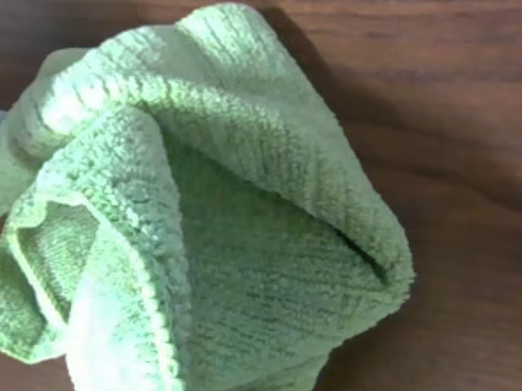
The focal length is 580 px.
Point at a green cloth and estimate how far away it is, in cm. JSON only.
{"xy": [200, 255], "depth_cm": 18.2}
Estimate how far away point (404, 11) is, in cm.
21.8
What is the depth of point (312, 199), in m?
0.177
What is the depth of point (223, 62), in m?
0.203
